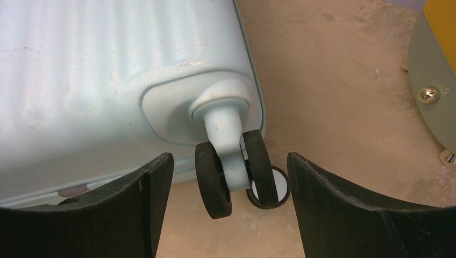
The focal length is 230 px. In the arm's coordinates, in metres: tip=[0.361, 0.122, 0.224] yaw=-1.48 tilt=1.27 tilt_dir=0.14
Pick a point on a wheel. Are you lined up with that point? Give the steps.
Wheel: pixel (214, 180)
Where the gripper would land if lowered straight down: (229, 156)
Gap right in the picture ≈ -0.009 m
Gap up in the picture ≈ -0.015 m
Picture right, in the arm's axes = (cos(yaw), sin(yaw)) = (cos(-1.48), sin(-1.48)) = (0.091, -0.996)
Picture up, in the arm's axes = (-sin(yaw), cos(yaw)) = (0.996, 0.091)
Move = gap right × picture right + gap up × picture up = -0.009 × (0.091, -0.996) + (-0.015) × (0.996, 0.091) = (-0.016, 0.008) m
New position = tip + move = (0.361, 0.122) + (-0.016, 0.008) = (0.345, 0.130) m
Distance to move = √((-0.016)² + 0.008²) = 0.018 m
Lined up (within 0.02 m)? 0.018 < 0.02, so yes
